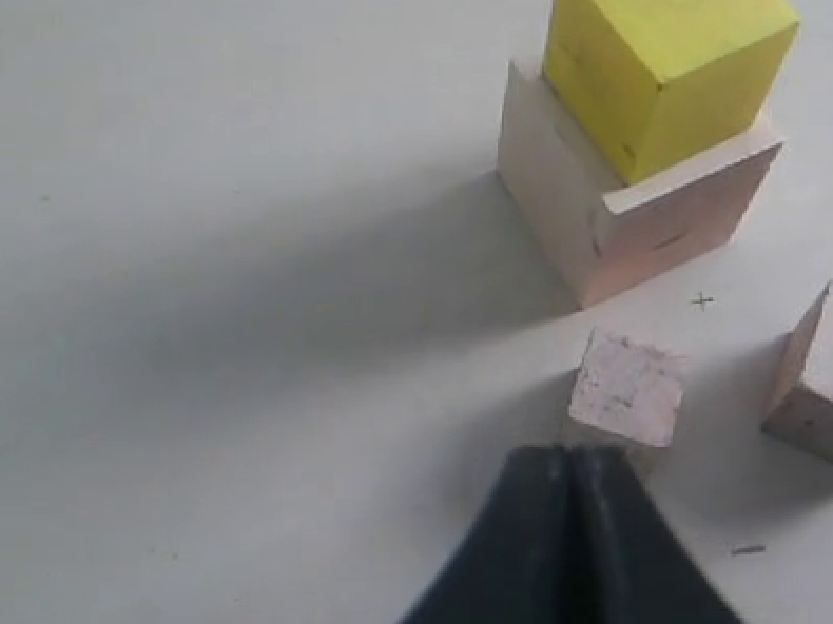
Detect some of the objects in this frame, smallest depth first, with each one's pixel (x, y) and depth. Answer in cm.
1. small wooden block: [627, 393], 38.2 cm
2. beige wooden block: [606, 237], 38.7 cm

